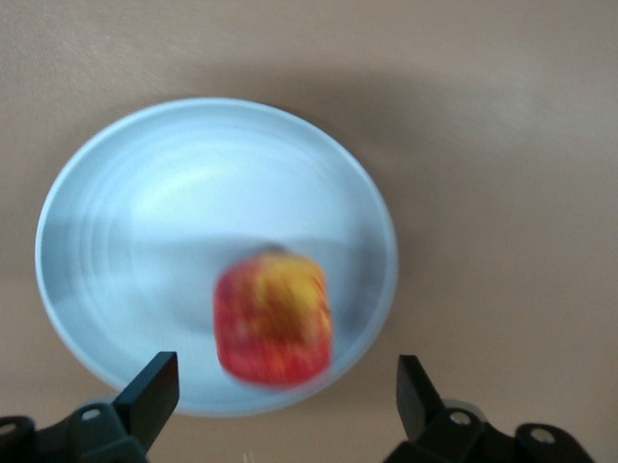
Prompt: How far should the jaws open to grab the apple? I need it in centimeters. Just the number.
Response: 7.3

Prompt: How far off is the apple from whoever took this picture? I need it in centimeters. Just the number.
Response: 22.1

